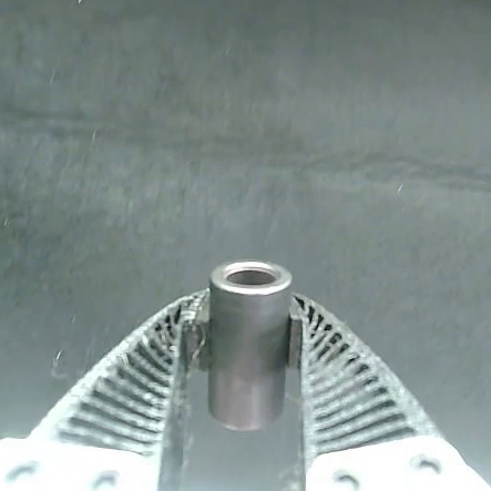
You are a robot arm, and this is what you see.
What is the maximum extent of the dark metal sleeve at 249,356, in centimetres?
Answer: 4.2
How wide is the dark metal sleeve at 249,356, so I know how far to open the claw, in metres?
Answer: 0.020
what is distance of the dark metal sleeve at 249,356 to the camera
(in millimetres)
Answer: 118
